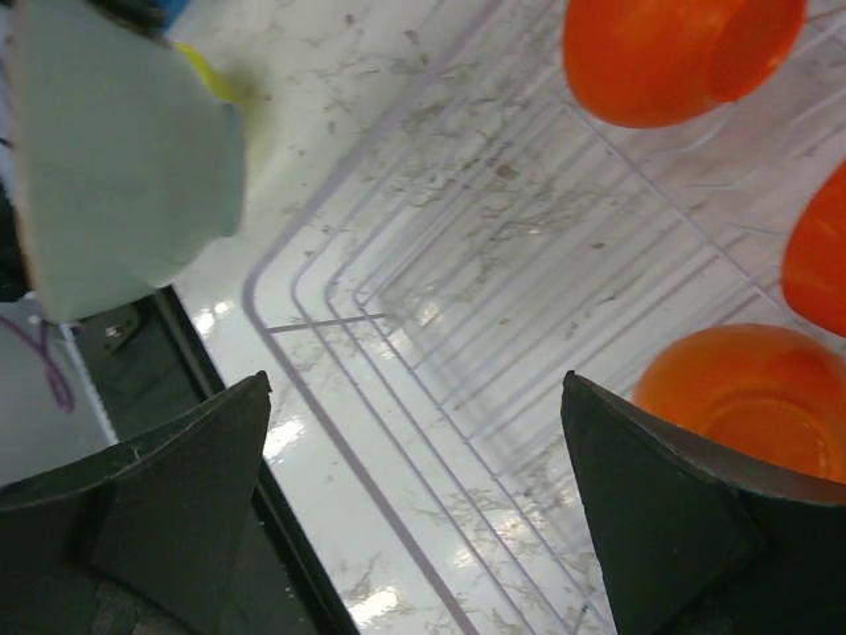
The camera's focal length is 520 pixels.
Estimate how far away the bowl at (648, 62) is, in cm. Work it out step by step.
Real span ≈ 9.2 cm
Edges: (565, 64), (780, 64)
Apparent span = 780 - 565 = 215 px
Depth = focal length * real span / apparent span = 520 * 9.2 / 215 = 22.3 cm
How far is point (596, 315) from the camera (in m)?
0.330
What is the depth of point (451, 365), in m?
0.371
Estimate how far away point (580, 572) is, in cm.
33.2
